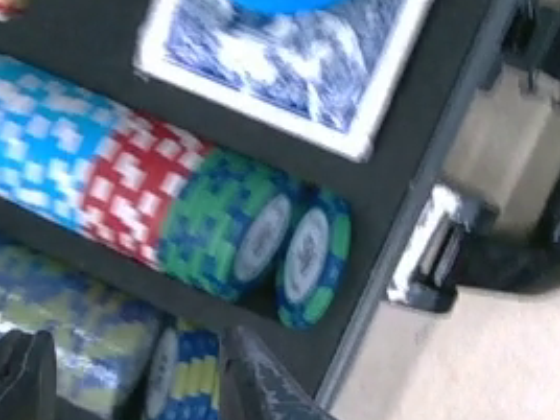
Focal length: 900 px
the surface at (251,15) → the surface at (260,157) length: 3.9 centimetres
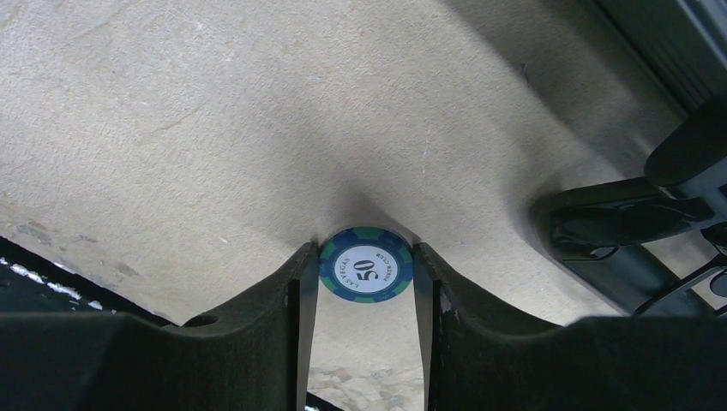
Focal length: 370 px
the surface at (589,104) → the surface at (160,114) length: 13.9 centimetres
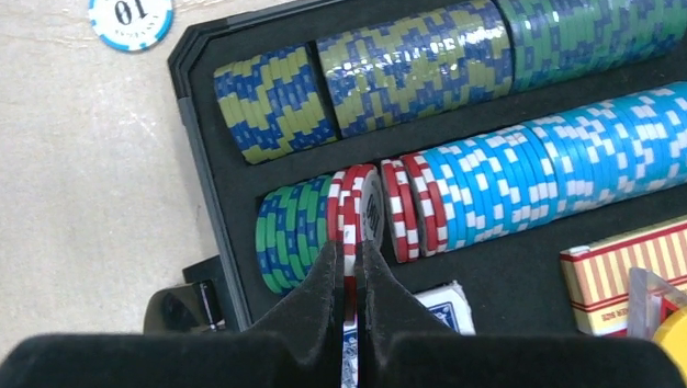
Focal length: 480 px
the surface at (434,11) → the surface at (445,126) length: 4.3 centimetres
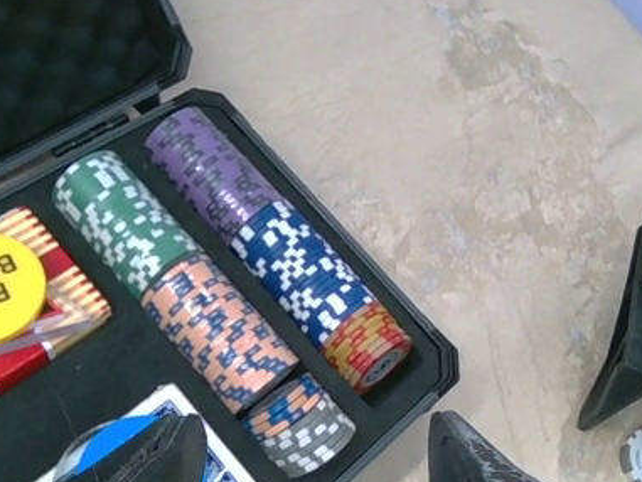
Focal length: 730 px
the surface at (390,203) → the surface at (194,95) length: 13.7 centimetres
